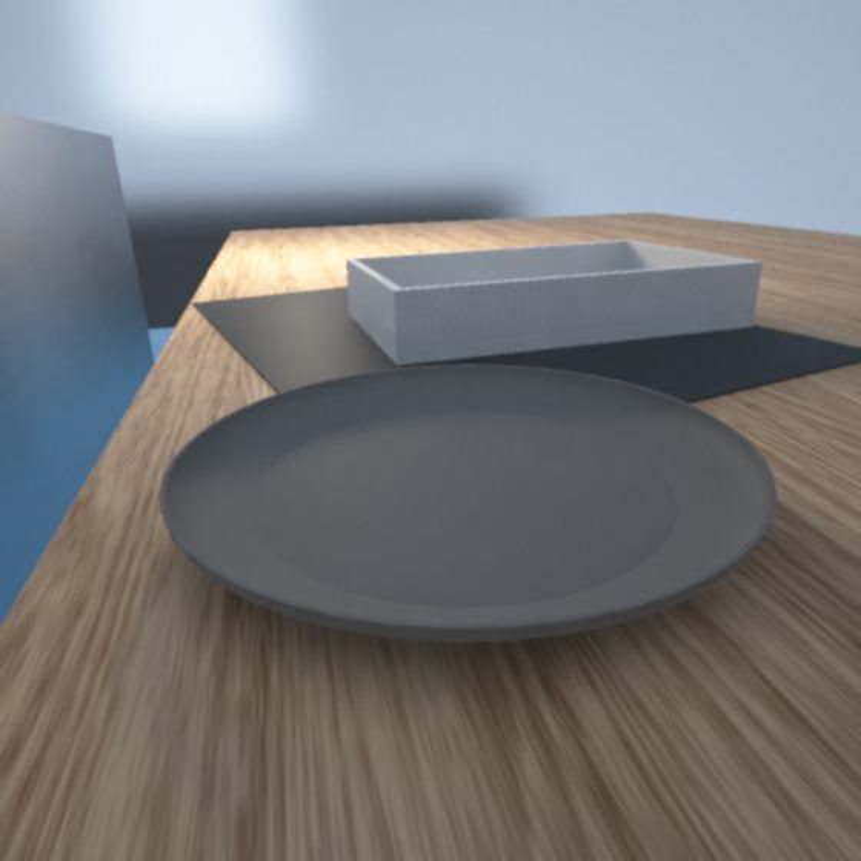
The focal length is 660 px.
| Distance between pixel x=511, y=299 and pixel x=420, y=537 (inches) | 10.0 |
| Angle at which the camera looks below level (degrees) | 22 |
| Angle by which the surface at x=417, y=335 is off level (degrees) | 90 |
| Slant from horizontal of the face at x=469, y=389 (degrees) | 24 |
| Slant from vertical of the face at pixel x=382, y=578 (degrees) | 90 |
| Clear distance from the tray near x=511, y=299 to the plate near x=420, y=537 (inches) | 2.8 |
